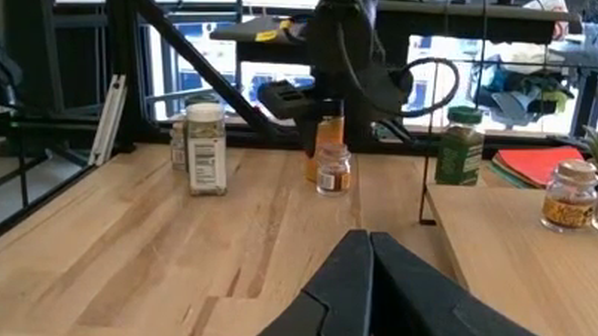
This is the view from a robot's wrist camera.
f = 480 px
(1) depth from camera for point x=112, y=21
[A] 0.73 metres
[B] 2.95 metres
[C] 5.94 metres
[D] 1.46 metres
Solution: A
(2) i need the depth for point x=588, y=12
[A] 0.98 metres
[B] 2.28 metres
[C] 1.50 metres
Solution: B
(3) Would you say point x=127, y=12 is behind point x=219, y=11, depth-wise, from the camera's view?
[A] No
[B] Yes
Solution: A
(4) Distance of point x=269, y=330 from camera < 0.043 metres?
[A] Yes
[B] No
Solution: B
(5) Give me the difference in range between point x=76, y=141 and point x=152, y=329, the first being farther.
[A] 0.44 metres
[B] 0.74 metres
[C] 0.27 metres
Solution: A
